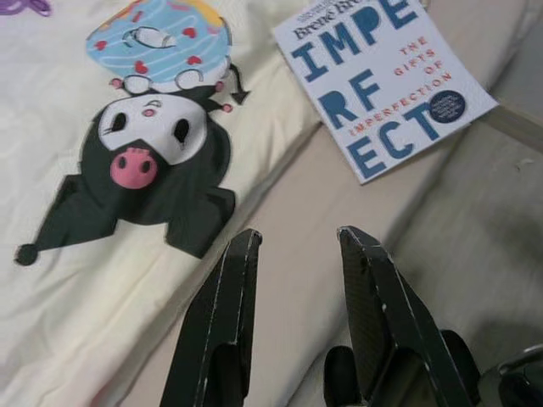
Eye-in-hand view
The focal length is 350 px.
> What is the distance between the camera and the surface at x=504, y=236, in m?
0.785 m from the camera.
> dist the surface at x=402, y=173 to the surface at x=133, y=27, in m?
0.312 m
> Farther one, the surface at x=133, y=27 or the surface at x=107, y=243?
The surface at x=133, y=27 lies farther out.
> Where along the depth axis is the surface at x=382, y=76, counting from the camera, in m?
The depth is 0.347 m.
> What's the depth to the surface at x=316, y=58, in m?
The surface at x=316, y=58 sits about 0.359 m away.
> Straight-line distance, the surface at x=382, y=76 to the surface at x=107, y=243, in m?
Best guess: 0.301 m.
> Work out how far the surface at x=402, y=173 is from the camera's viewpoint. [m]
It's 0.354 m away.
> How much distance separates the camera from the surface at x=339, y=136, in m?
About 0.348 m.
